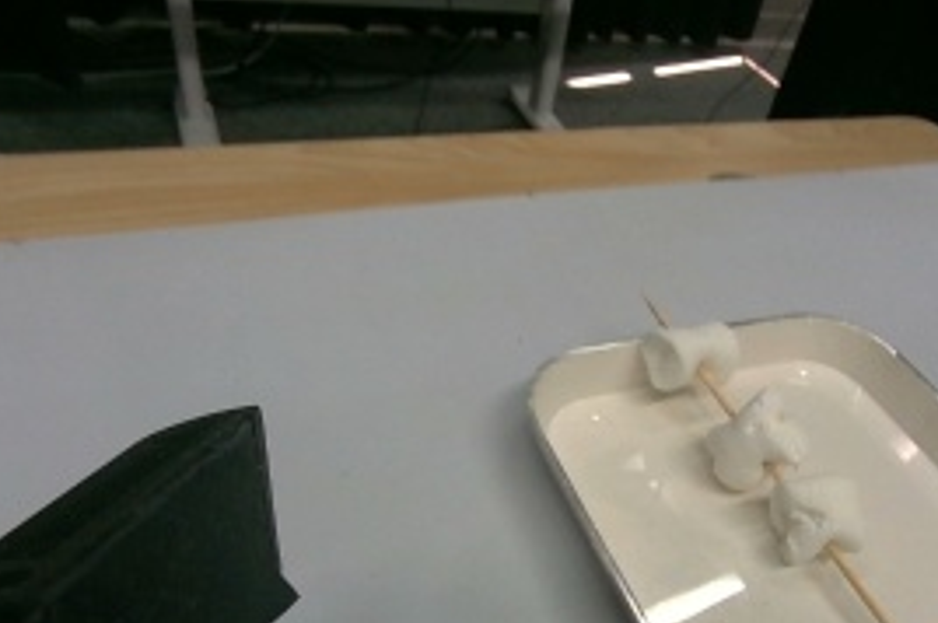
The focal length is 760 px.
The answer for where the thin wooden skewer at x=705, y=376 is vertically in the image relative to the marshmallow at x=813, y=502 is up.
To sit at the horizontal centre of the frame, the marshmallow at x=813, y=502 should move left.
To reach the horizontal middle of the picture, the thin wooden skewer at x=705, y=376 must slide left.
